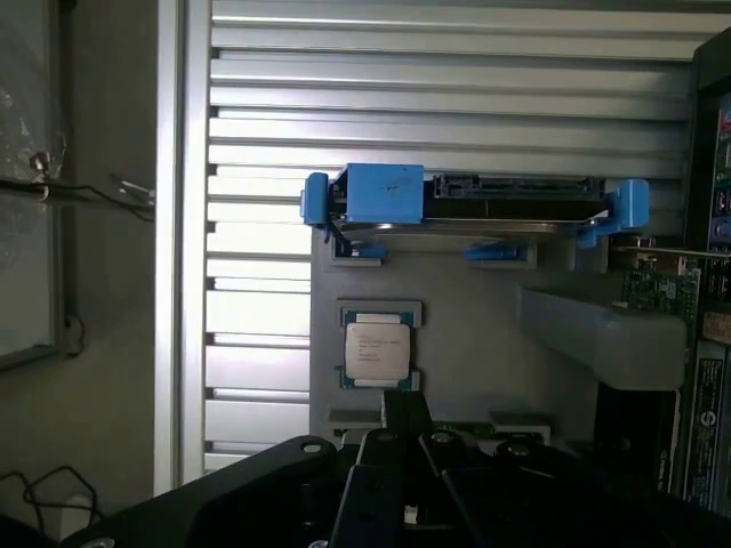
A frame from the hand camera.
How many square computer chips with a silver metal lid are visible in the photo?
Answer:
There is one square computer chip with a silver metal lid.
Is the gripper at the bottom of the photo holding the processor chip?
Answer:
No, the processor chip is resting in a grey fixture beyond the gripper and is not being held.
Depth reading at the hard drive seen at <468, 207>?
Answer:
~15.8 centimeters
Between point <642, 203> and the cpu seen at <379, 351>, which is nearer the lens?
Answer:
point <642, 203>
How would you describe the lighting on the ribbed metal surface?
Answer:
Uneven, with bright glare on the left.
